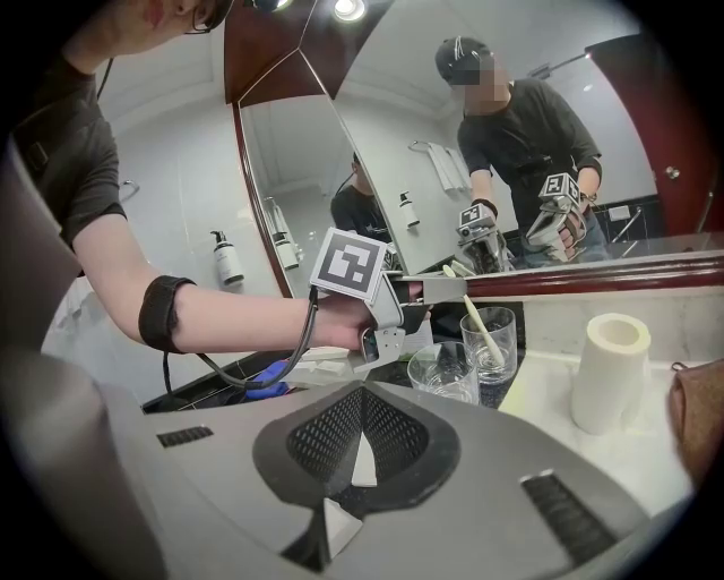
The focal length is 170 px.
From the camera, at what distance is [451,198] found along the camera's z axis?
1023 millimetres

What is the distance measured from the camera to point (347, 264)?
6.52 inches

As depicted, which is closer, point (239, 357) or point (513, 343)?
point (513, 343)

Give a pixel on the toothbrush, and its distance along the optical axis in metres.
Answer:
(481, 326), 0.223 metres

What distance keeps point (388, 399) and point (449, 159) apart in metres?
1.49

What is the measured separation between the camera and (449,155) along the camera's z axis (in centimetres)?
97.5

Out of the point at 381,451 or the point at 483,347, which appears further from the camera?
the point at 483,347

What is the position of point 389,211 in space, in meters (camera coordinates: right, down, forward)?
(0.119, -0.386, 0.742)

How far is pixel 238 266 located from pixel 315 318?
407mm

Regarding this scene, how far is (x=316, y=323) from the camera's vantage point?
0.608 feet

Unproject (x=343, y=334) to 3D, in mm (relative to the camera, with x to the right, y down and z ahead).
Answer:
(-24, 48, 195)

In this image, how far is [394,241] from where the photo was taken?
75.0cm

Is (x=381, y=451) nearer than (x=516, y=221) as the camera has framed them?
Yes

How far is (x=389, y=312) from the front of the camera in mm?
169

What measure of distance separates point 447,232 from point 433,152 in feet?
1.88

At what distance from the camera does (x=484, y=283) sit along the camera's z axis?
242 millimetres

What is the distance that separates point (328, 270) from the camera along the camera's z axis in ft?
0.54

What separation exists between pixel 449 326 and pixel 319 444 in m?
0.36
